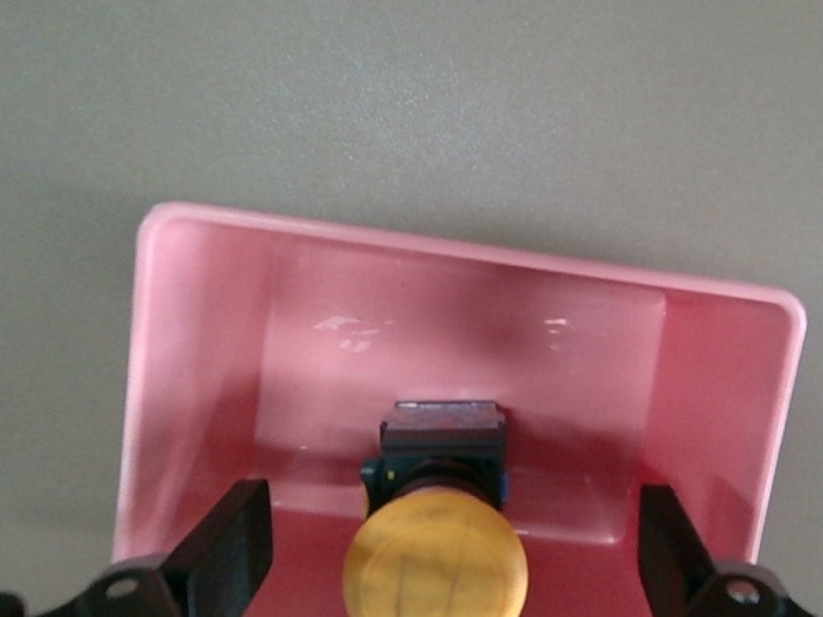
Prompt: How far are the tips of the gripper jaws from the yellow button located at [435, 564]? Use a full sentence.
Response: The straight-line distance between the gripper tips and the yellow button located at [435, 564] is 3.3 cm.

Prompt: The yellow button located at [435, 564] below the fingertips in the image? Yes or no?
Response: Yes.

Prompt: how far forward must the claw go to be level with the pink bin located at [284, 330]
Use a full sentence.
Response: The remaining forward travel before the fingers are even with the pink bin located at [284, 330] is 4.5 cm.

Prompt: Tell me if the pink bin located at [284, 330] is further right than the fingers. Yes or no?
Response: No.

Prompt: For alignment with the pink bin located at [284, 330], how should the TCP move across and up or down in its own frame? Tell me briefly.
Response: Move 5.8 cm to the left and 3.5 cm up.

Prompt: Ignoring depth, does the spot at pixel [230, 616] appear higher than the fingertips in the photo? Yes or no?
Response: No.

